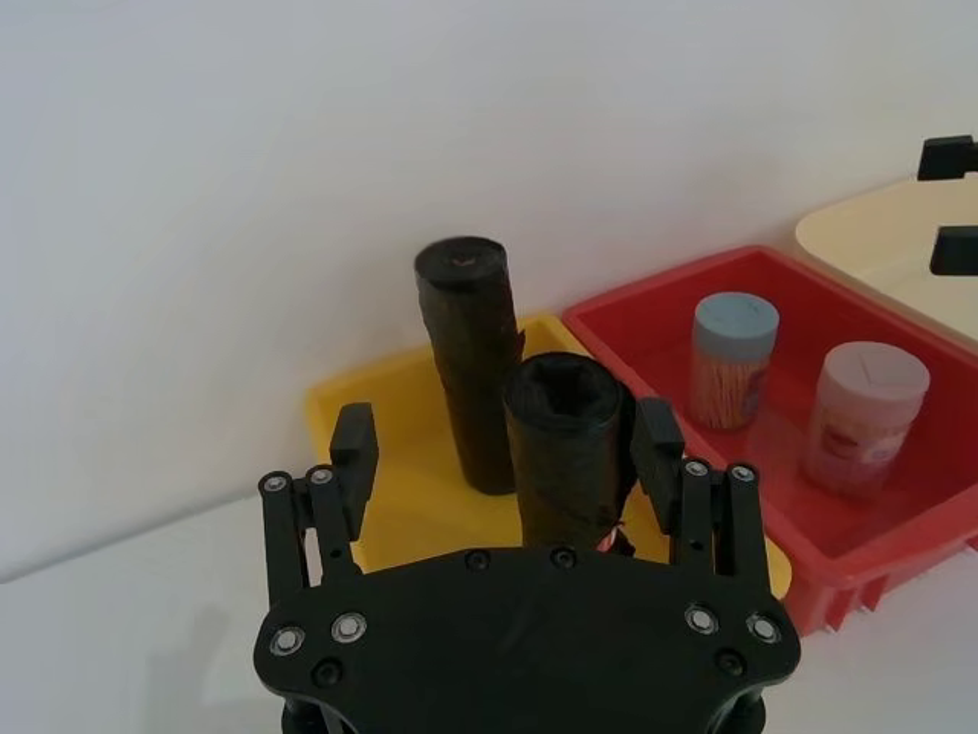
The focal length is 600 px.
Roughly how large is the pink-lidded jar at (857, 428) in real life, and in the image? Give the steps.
Real span ≈ 9.1 cm
Endpoints: (837, 492), (886, 344)
Apparent span = √((886 − 837)² + (492 − 344)²) = 156 px
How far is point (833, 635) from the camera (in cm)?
30.2
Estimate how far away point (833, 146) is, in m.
0.468
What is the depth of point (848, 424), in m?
0.326
